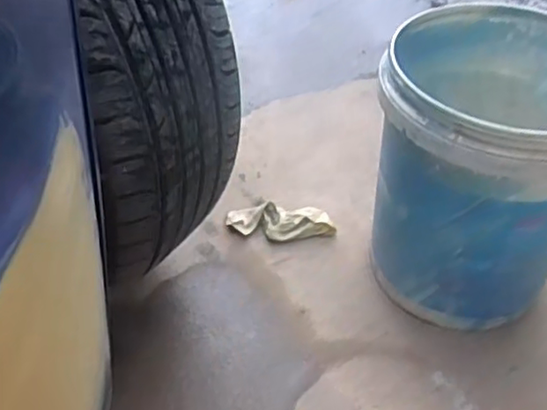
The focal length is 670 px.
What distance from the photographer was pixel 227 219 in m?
1.086

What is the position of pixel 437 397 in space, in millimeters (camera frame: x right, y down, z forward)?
(214, 252, 865)

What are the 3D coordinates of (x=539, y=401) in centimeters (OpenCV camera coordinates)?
(35.5, 26.3, 87.6)

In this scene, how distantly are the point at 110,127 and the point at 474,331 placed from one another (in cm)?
59.7

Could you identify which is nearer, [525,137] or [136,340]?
[525,137]

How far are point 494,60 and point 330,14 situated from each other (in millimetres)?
718

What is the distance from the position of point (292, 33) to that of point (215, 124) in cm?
87.6

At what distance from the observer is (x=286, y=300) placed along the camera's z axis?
3.255ft

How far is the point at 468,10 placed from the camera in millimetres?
884

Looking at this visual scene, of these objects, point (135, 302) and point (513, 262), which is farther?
point (135, 302)

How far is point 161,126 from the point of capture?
66.0cm

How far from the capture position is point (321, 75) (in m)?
1.433

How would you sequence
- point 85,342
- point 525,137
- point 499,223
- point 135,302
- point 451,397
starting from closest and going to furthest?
point 85,342 → point 525,137 → point 499,223 → point 451,397 → point 135,302

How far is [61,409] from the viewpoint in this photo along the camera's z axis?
0.381 metres

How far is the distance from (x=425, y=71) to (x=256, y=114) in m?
0.473

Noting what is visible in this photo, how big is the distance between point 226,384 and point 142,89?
0.420 metres

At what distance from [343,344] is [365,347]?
3.0 cm

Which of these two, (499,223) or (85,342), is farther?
(499,223)

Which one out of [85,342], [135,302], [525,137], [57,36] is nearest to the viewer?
[57,36]

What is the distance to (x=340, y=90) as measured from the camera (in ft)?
4.516

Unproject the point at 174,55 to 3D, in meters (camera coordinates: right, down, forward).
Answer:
(-0.095, -0.145, 0.653)

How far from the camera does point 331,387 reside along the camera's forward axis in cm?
88.4

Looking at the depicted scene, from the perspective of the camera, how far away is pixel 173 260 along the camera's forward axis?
1.042 m
